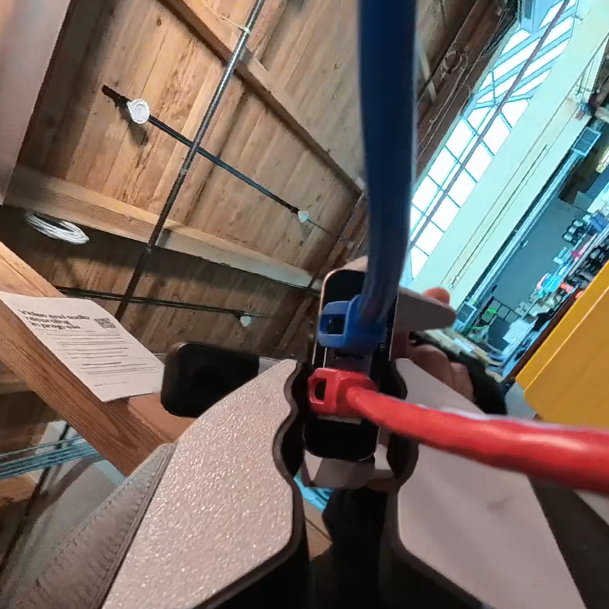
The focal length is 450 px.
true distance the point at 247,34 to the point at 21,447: 3.45 metres
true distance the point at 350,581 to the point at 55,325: 1.10 metres
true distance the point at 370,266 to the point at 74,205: 3.00 metres
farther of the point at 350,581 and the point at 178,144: the point at 178,144
